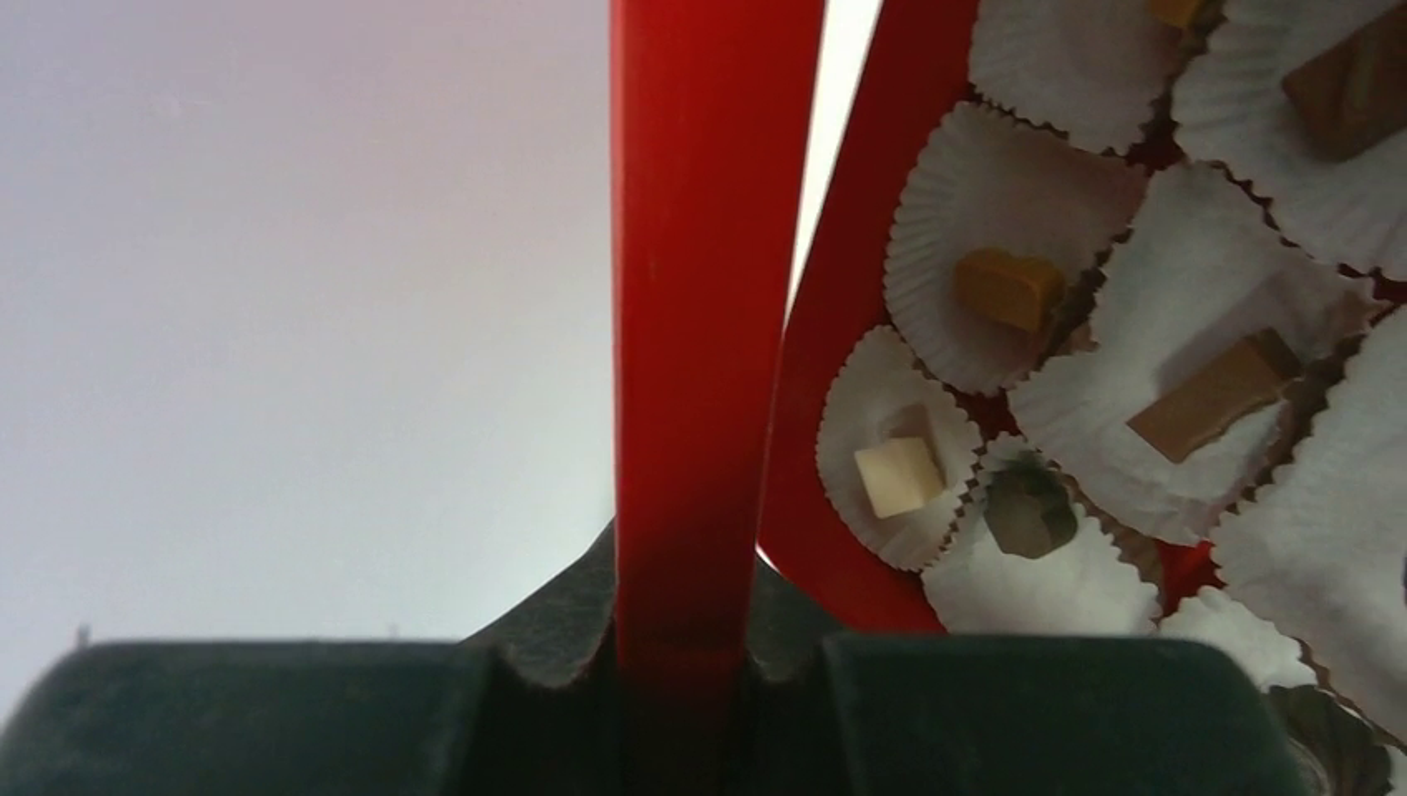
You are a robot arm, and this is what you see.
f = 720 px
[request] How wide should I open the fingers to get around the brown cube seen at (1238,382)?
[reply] 1.5 cm
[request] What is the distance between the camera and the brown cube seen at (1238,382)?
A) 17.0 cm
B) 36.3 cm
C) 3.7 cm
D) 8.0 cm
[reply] A
